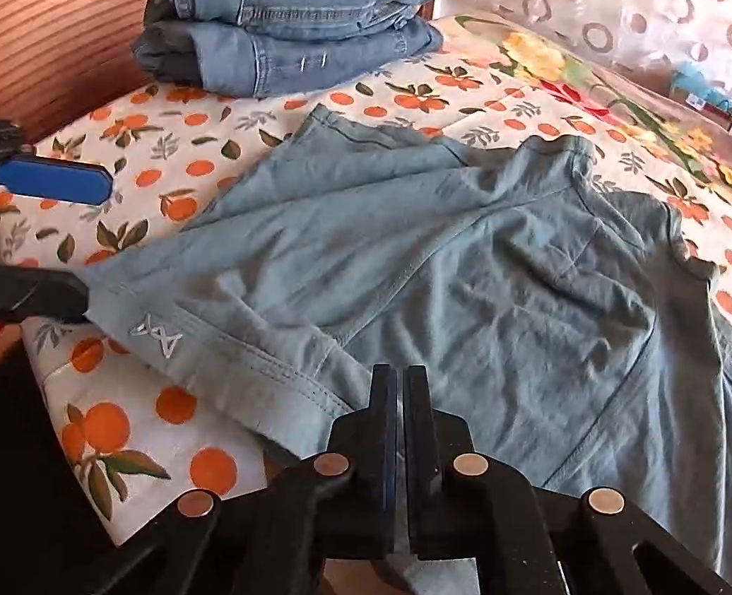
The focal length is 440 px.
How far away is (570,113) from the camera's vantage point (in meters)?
0.377

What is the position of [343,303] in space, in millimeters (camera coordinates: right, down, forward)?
(-10, 3, 204)

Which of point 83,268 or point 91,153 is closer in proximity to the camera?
point 83,268

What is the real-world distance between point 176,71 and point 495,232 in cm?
33.4

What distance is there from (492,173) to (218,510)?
243 millimetres

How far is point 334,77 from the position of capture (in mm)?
375

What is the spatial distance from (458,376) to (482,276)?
2.34 inches

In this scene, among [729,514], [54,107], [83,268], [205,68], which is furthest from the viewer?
[54,107]

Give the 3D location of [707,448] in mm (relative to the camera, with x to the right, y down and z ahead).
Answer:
(163, 78, 160)

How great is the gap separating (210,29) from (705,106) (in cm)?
183.7

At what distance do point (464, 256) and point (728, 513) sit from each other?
0.196 meters

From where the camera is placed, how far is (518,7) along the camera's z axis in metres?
1.728

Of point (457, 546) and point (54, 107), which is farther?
point (54, 107)

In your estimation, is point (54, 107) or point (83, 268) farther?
point (54, 107)

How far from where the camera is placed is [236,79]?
0.335 metres

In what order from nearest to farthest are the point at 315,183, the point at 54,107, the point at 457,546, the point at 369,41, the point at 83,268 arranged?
the point at 457,546 → the point at 83,268 → the point at 315,183 → the point at 369,41 → the point at 54,107

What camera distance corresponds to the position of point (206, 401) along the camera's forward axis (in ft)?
0.531

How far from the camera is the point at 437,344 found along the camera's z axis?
0.633ft

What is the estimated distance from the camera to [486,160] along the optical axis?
27.9 cm

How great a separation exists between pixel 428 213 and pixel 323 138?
0.348ft

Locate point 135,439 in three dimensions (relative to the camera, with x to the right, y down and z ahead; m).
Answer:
(-0.096, 0.060, 0.160)

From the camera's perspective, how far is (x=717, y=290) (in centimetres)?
24.2

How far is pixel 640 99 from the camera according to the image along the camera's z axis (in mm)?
1017
